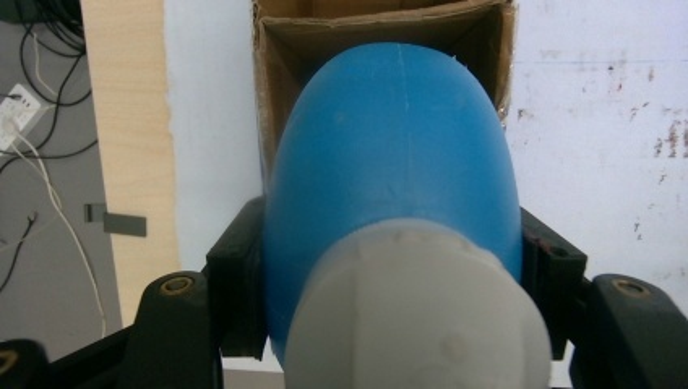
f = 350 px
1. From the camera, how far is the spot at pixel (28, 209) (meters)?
Its depth is about 1.080 m.
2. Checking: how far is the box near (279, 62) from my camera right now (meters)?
Roughly 0.153 m from the viewpoint.
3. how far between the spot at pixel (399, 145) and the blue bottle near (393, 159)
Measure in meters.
It's about 0.003 m.
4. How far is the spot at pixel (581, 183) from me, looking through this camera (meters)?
Maybe 0.305 m.
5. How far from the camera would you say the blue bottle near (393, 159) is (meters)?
Estimated at 0.069 m.
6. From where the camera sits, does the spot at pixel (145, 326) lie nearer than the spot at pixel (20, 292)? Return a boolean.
True
